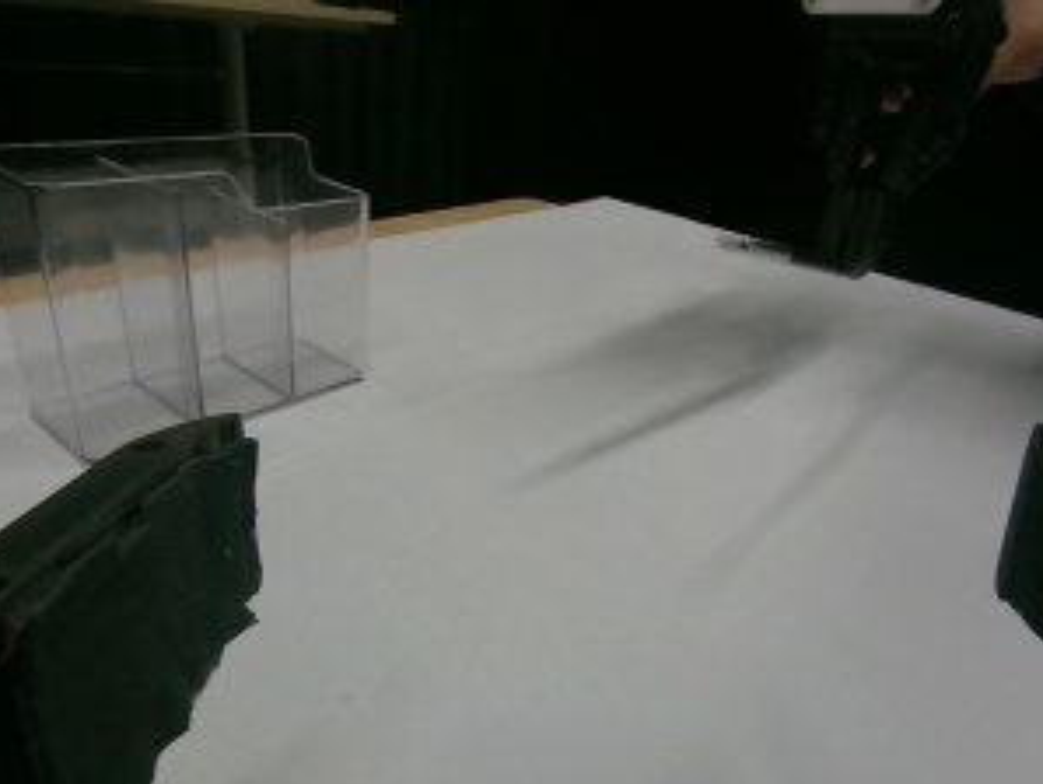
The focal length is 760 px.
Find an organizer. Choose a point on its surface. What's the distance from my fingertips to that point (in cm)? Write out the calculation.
Where the fingertips would meet: at (621, 471), depth ≈ 11.4 cm
Organizer: at (176, 243), depth ≈ 26.4 cm
Ahead = object depth - fingertip depth = 26.4 - 11.4 = 15.0 cm
Right of the fingertips ≈ -14.2 cm
Down from the fingertips ≈ -6.9 cm
Total distance = √(ahead² + right² + down²) = √(15.0² + (-14.2)² + (-6.9)²) = 21.8 cm
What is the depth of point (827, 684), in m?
0.226
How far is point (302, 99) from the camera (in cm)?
226.0
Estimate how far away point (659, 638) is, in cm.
23.4
